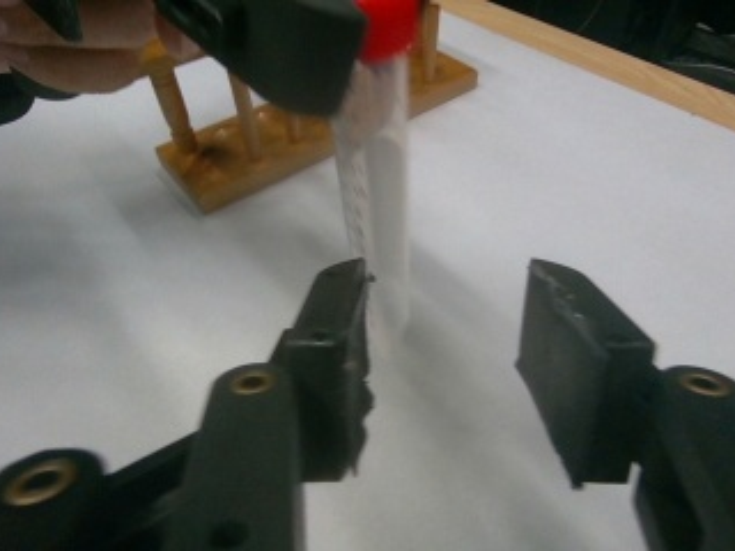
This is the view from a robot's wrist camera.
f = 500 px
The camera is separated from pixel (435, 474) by 20cm.
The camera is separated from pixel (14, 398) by 23cm.
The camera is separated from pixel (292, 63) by 8cm.
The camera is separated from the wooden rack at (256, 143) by 32cm.
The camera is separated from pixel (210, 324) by 25cm.
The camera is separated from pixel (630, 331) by 7cm.
